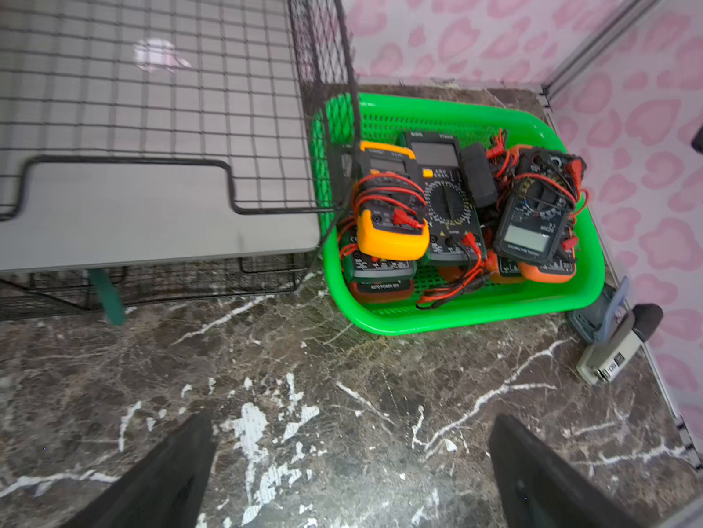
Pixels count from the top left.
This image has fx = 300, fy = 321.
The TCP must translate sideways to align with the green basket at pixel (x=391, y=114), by 0.051 m to the right.
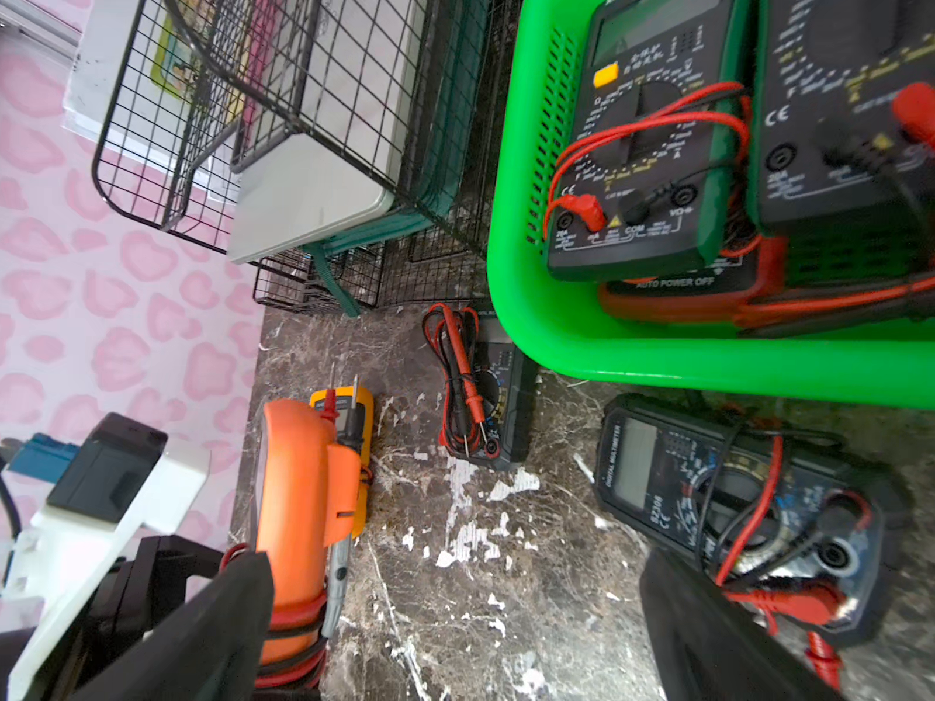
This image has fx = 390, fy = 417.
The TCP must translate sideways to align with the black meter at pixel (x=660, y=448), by 0.103 m to the right.
